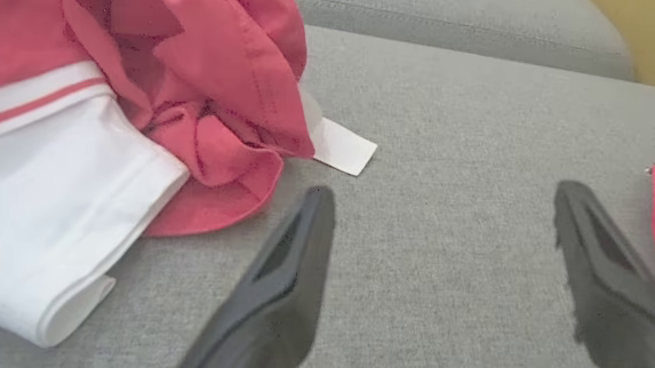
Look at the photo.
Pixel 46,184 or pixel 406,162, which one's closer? pixel 46,184
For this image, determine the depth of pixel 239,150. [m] 0.237
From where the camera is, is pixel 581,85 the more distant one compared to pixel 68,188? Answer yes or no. Yes
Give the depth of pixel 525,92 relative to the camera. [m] 0.400
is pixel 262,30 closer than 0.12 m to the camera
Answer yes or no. No
